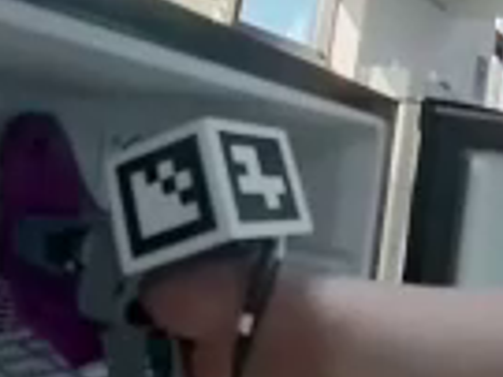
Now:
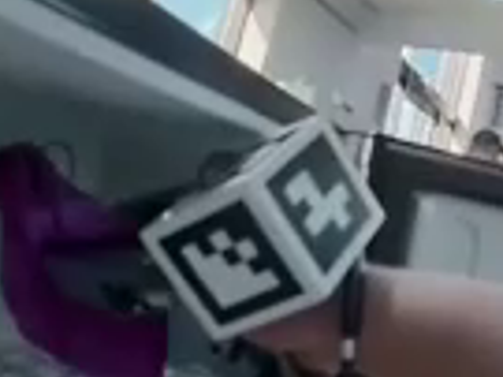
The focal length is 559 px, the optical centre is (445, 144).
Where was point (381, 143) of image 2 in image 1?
[431, 108]
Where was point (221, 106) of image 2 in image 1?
[252, 83]
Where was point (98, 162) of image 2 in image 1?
hidden
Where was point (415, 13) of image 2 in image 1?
out of view
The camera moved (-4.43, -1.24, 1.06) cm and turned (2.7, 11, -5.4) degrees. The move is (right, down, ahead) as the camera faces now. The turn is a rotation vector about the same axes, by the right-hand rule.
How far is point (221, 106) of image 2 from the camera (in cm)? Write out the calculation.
Same point in image 1: (252, 83)
Lens distortion: too large to triangulate
Depth by eye ~ 23.7 cm
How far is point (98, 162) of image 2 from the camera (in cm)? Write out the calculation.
Same point in image 1: hidden, so can't triangulate
Depth by eye ~ 41.0 cm
